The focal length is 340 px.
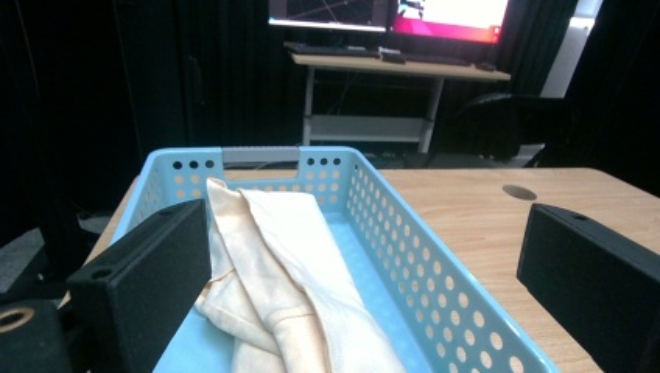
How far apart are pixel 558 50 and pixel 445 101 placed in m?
1.023

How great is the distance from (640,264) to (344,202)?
0.341 m

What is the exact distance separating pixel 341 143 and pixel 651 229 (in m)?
1.786

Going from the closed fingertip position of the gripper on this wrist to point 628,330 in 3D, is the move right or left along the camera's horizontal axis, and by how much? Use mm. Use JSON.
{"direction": "right", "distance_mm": 47}

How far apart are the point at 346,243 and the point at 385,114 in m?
1.880

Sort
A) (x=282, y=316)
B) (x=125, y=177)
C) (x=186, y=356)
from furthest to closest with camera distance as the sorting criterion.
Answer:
(x=125, y=177) > (x=186, y=356) > (x=282, y=316)

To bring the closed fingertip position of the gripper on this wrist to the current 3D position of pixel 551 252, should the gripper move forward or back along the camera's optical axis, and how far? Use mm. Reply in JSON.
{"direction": "back", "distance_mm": 32}

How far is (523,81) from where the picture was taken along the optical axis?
242.7 cm

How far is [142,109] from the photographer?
4.204 ft

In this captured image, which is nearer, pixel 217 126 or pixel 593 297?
pixel 593 297

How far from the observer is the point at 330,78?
6.531 ft

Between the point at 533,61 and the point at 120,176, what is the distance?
8.592ft

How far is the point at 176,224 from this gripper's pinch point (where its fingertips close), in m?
0.058

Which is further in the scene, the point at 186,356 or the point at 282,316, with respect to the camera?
the point at 186,356

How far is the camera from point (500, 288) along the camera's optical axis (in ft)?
1.063

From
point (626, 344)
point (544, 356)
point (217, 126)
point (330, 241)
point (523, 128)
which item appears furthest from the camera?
point (217, 126)

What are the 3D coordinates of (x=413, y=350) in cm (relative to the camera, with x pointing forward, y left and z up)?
(25.0, -6.2, -12.2)

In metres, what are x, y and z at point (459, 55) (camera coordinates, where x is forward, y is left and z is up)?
(2.026, -0.782, 0.795)

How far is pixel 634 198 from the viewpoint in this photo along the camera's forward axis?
1.782 feet

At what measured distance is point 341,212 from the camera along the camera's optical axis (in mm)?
408

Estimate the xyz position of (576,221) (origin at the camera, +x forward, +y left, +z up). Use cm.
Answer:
(7.9, -5.8, -0.8)

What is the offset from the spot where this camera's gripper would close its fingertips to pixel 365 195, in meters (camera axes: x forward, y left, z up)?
(0.237, -0.026, -0.001)

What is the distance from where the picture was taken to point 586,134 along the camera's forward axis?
1407mm

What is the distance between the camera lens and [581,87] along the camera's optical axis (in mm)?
1384

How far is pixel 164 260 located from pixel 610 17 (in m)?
1.780

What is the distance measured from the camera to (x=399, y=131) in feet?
7.190

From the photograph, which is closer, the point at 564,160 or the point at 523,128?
the point at 523,128
